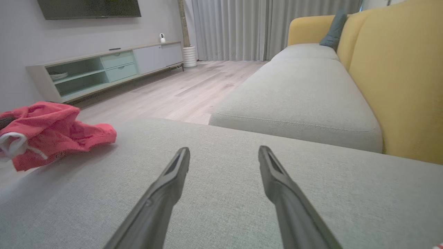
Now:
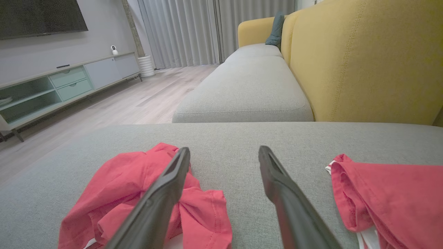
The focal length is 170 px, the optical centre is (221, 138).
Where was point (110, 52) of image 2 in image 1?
[158, 39]
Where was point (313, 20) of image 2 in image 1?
[399, 23]
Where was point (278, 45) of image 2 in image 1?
[334, 47]
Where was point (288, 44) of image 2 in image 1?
[349, 47]
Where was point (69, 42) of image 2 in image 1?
[123, 27]
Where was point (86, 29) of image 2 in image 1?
[139, 15]
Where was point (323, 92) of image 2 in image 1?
[407, 116]
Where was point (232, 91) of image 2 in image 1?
[282, 97]
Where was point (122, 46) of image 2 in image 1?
[170, 35]
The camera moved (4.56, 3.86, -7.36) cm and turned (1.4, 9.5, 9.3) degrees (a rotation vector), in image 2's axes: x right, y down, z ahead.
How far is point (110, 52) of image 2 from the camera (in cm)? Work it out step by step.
In image 1: (158, 39)
Lens distortion: small
Corrected for the turn = (158, 39) rotated by (-1.4, -9.5, -9.3) degrees = (108, 51)
Parallax in x = 108 - 110 = -2 px, too small to triangulate
Estimated depth: about 280.0 cm
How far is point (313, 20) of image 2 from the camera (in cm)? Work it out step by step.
In image 1: (399, 23)
Lens distortion: too large to triangulate
Estimated depth: about 69.7 cm
